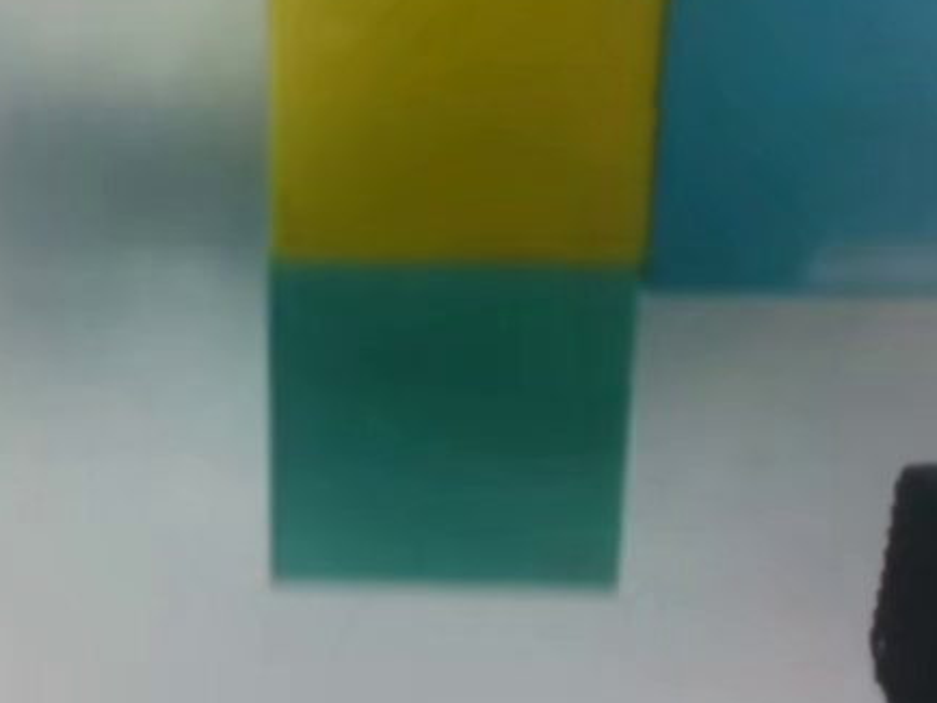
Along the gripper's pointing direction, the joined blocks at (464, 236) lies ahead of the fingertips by 0.024 m.
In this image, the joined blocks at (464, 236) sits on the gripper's right.
